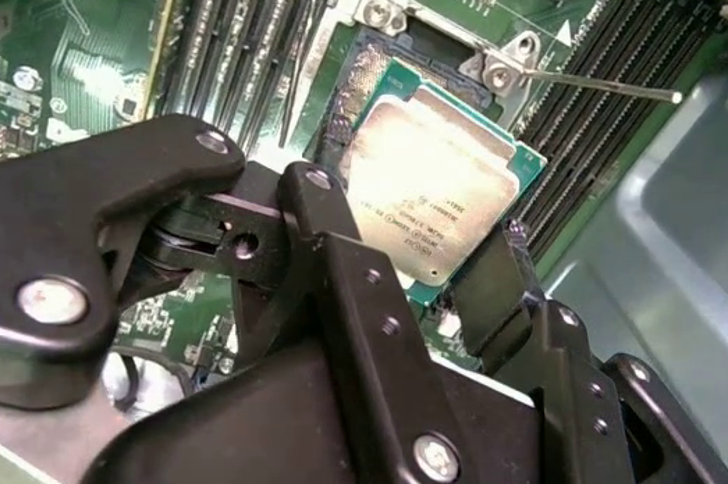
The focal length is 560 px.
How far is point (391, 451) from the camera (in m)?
0.065
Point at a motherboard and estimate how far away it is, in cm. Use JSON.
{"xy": [74, 63], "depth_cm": 18.4}
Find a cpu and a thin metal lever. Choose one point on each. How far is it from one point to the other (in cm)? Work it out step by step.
Cpu: at (436, 187), depth ≈ 14.4 cm
Thin metal lever: at (602, 84), depth ≈ 14.7 cm
Gap in the image plane ≈ 5.3 cm
Depth gap = 14.7 − 14.4 = 0.3 cm
Total distance = √(gap in the image plane² + depth gap²) = √(5.3² + 0.3²) = 5.3 cm
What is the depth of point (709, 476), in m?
0.102
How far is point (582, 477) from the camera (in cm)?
7.9
